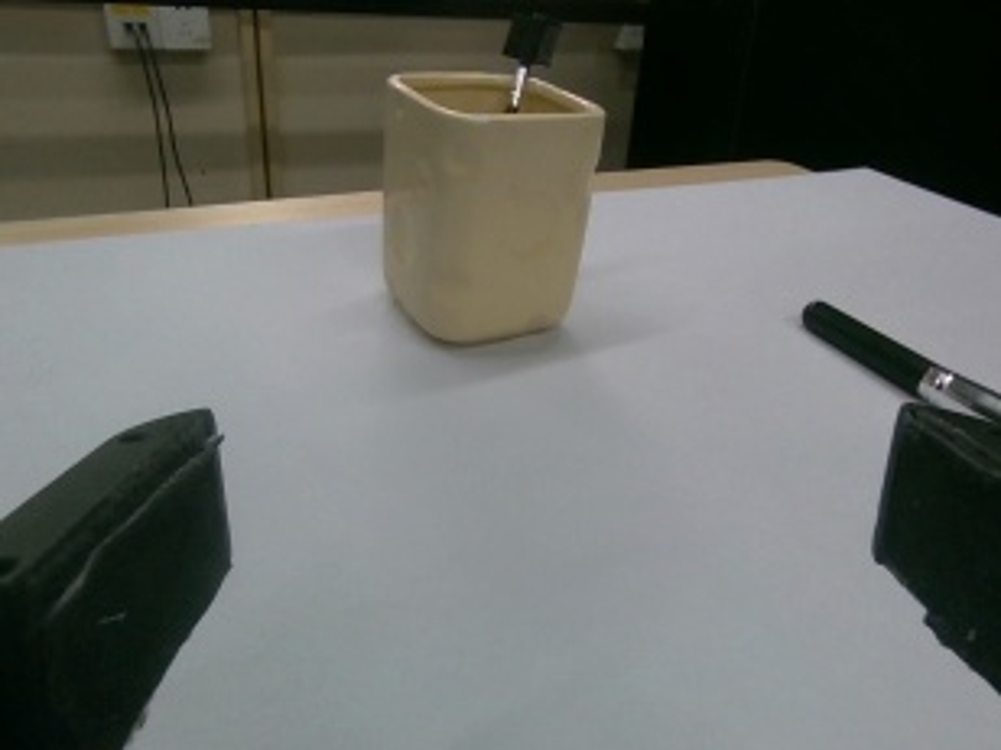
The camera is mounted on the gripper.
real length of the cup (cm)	13
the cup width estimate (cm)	9
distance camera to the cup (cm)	29
